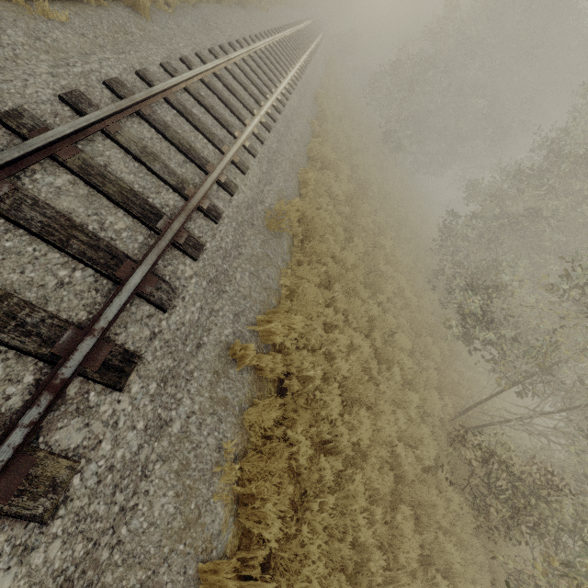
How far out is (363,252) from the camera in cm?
1075

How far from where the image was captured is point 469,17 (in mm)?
20094

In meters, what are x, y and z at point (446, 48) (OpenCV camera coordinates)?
(10.38, -16.78, 20.08)

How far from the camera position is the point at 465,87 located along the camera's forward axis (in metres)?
21.7

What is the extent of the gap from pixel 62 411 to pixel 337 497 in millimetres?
4125

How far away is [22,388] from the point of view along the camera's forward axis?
230 centimetres

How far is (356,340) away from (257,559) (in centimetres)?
432

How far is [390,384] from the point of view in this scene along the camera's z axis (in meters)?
7.00

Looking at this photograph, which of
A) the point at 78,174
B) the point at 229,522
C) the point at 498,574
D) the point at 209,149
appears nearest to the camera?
the point at 229,522

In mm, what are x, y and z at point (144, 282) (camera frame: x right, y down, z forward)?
(-1722, -132, 3391)

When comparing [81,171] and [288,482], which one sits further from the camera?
[288,482]

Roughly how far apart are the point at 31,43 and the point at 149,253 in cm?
358

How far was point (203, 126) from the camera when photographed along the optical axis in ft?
19.4

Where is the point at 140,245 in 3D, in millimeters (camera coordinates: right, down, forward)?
(-1911, -599, 3650)

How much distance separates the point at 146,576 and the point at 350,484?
3111 millimetres

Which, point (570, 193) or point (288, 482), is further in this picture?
point (570, 193)

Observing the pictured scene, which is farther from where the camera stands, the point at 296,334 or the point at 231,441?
the point at 296,334

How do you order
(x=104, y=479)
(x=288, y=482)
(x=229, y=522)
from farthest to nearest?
(x=288, y=482) > (x=229, y=522) > (x=104, y=479)

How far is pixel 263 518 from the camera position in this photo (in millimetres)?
3408

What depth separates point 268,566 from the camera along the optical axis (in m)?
3.66

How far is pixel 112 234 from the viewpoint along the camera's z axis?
11.3ft
